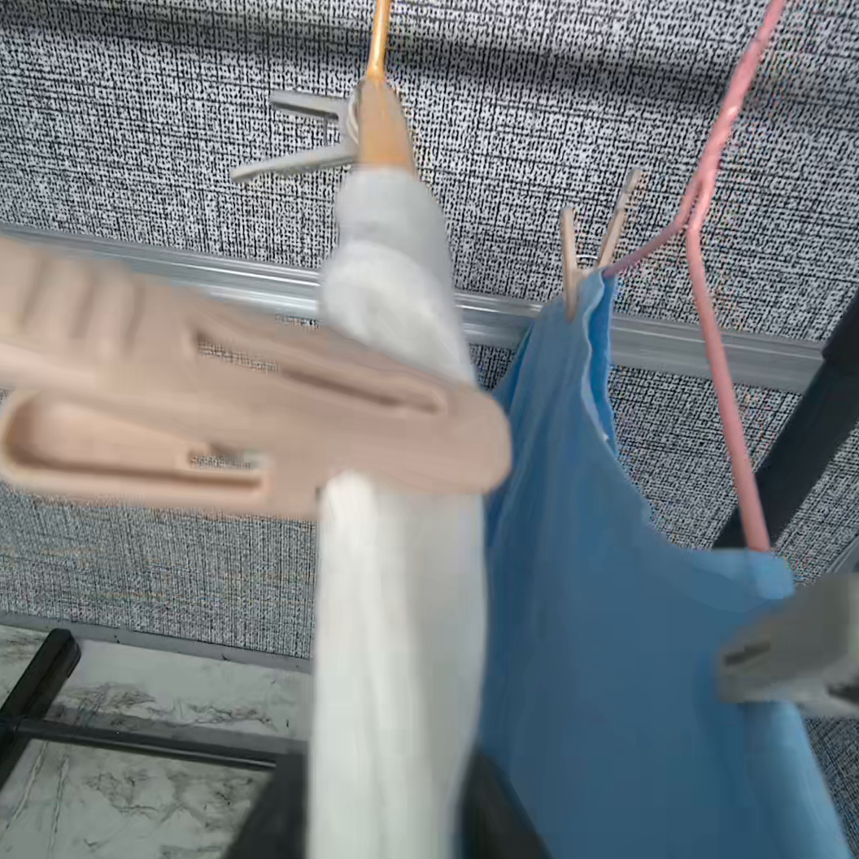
Measure the sideways offset of the white clothespin at x=821, y=656 from the jaws. (in m) Answer in JSON. Positive means right.
Answer: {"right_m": 0.073}
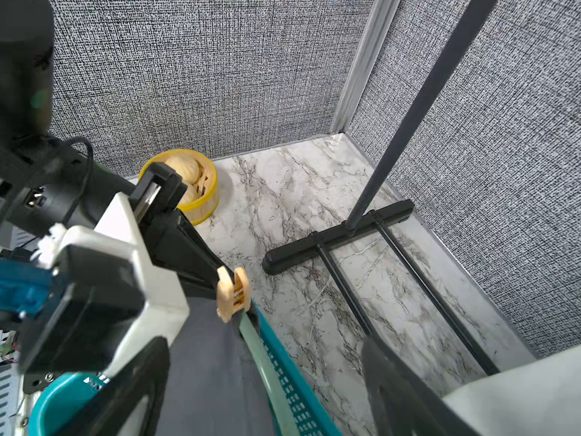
Measure the sideways offset of the teal basket at x=315, y=424 from the jaws. (in m) Answer in JSON. Use signs: + is right.
Answer: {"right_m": 0.056}
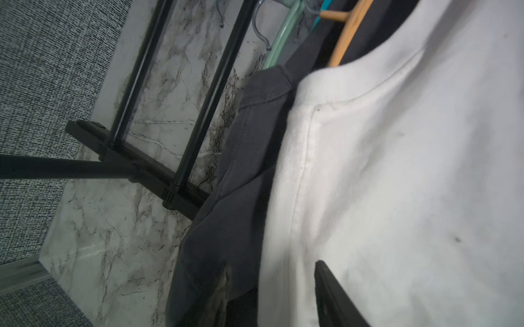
Measure the sideways offset of the white t-shirt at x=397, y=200 from the jaws. (in m) Answer in JSON. Positive means right.
Answer: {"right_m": 0.074}
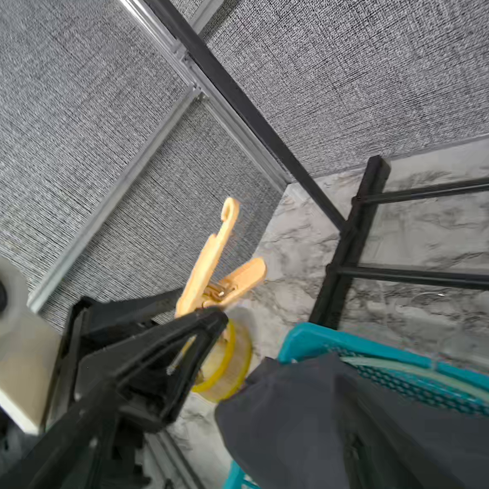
Measure the sideways offset of the teal basket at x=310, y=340 from the jaws. (in m) Answer in JSON. Count right as positive.
Answer: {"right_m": 0.116}
